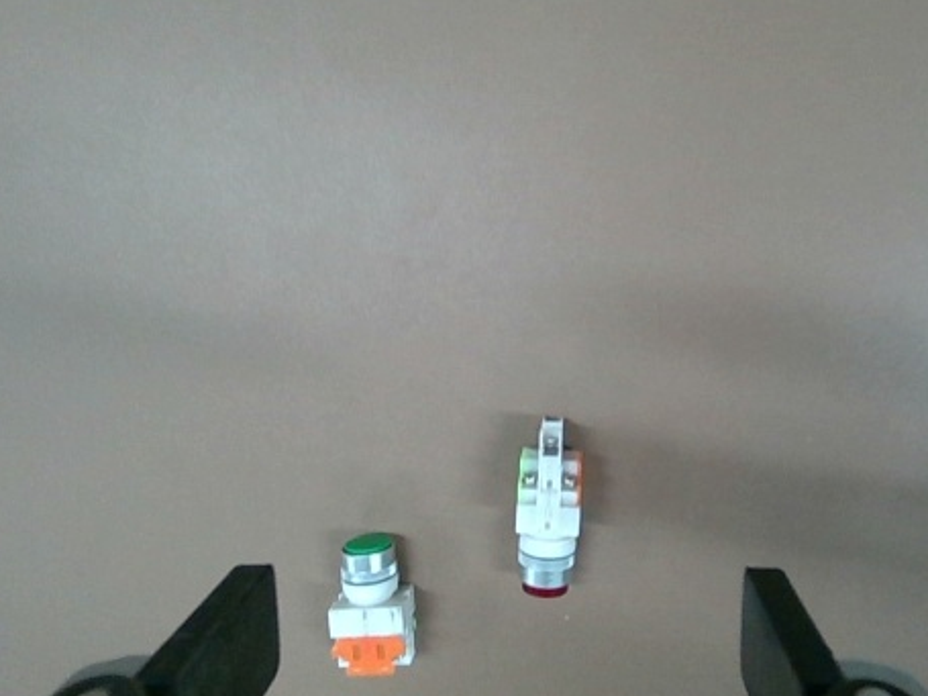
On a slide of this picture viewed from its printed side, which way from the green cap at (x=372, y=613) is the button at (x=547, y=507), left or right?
Right.
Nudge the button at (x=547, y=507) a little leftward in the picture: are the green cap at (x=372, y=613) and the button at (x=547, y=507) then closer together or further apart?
Closer together.
